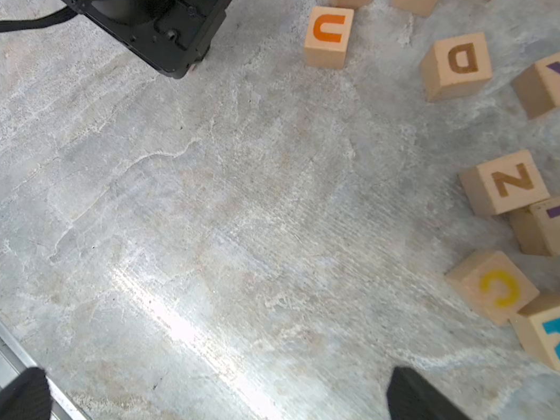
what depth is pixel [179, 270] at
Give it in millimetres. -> Approx. 284 millimetres.
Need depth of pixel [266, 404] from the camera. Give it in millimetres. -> Approx. 273 millimetres.
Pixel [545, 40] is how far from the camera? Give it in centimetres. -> Approx. 26.9 centimetres.
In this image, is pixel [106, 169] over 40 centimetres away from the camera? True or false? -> False.
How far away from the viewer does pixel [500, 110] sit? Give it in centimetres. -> Approx. 26.9 centimetres.
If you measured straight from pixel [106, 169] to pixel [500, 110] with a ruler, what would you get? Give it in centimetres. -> Approx. 30.7 centimetres.
